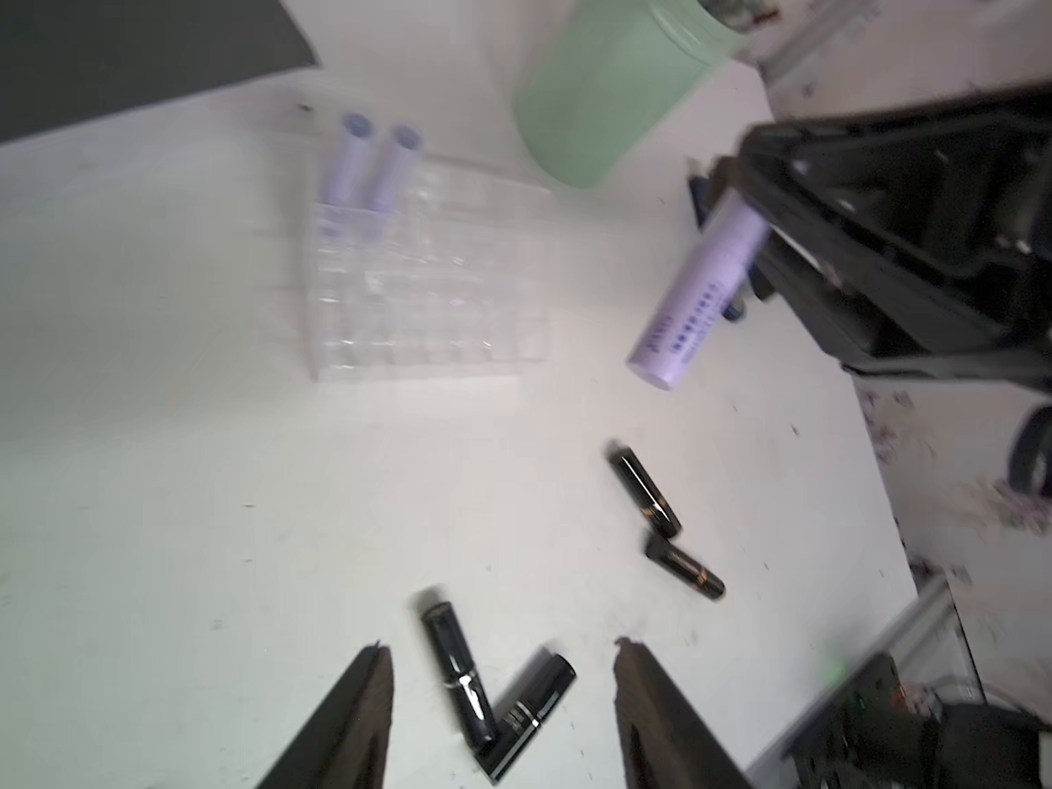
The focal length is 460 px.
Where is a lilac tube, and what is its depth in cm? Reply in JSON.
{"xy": [714, 272], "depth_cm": 14.0}
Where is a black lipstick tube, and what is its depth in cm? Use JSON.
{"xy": [463, 683], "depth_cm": 26.5}
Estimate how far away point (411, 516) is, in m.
0.287
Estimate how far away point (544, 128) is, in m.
0.379
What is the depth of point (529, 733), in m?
0.277
